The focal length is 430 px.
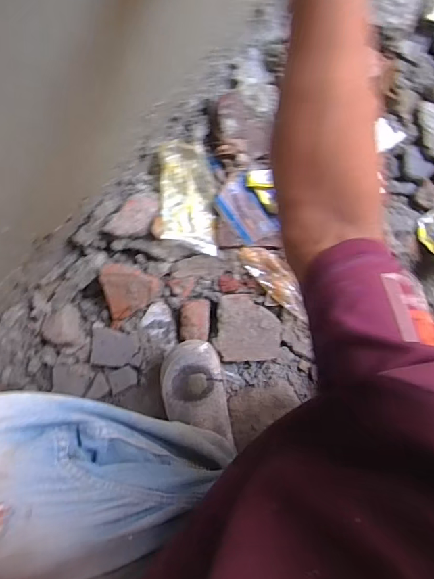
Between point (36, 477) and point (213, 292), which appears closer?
point (36, 477)

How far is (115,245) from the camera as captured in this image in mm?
686

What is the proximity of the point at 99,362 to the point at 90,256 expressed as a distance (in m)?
0.173

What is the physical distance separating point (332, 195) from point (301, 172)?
27mm

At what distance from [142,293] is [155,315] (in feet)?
0.143

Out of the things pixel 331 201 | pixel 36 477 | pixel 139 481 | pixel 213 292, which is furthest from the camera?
pixel 213 292

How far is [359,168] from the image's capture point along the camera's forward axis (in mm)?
287

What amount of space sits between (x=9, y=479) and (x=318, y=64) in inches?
13.98

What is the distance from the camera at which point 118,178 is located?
638mm

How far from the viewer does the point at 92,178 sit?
554 millimetres

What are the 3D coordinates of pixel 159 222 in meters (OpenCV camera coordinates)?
(-0.089, -0.104, 0.668)

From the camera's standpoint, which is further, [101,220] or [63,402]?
[101,220]

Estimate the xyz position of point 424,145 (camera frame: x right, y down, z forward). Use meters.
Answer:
(0.334, -0.232, 0.692)

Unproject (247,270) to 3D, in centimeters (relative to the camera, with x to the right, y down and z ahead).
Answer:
(5.0, -3.1, 71.7)

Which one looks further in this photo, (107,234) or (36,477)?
(107,234)

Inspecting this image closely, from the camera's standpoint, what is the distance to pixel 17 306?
2.186 feet

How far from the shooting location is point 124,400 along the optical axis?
28.34 inches

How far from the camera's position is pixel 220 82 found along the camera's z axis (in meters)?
0.685

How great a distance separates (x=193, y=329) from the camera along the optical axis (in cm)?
67.5

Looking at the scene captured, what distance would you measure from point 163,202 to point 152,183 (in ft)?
0.183

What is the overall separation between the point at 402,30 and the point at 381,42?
40mm

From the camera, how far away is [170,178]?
2.234 ft

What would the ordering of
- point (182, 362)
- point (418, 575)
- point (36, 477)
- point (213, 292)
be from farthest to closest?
1. point (213, 292)
2. point (182, 362)
3. point (36, 477)
4. point (418, 575)
